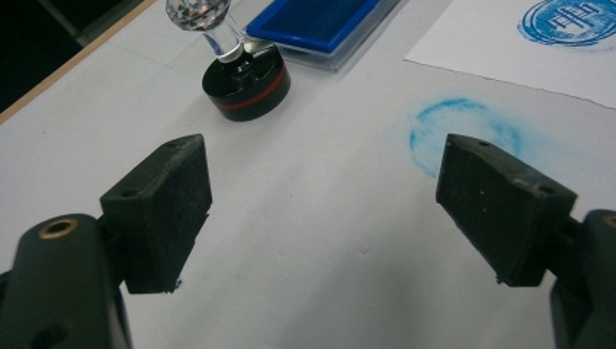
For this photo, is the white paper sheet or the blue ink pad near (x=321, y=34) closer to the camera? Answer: white paper sheet
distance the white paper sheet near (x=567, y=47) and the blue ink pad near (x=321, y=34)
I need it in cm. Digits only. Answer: 12.9
